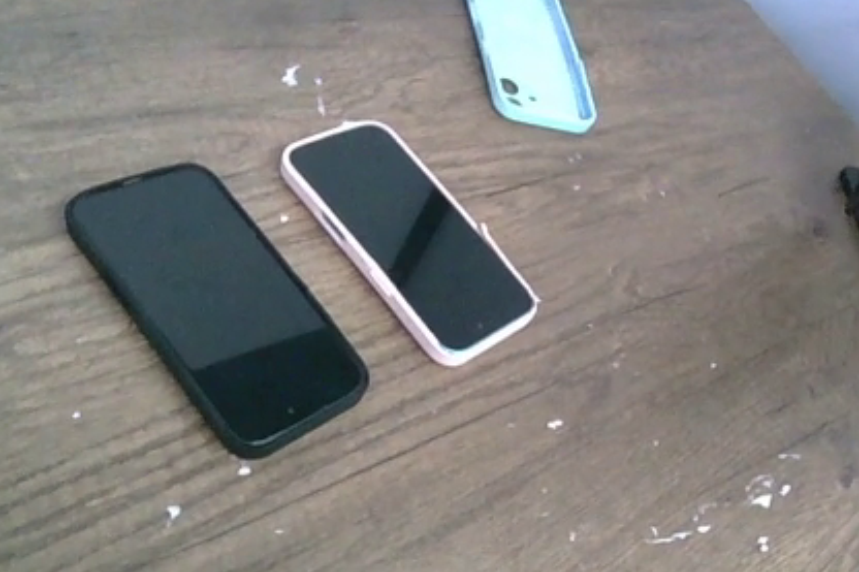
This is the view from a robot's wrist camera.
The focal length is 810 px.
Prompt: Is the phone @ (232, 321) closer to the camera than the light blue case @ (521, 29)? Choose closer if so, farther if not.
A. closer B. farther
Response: A

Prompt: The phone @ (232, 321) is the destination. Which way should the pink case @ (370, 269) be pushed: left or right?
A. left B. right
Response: A

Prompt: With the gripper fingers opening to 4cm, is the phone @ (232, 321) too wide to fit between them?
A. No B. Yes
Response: B

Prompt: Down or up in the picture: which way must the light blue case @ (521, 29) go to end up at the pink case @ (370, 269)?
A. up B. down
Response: B

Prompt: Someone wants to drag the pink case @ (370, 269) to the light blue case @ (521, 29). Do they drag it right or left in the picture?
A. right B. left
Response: A

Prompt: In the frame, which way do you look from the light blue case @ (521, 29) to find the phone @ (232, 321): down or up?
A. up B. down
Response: B

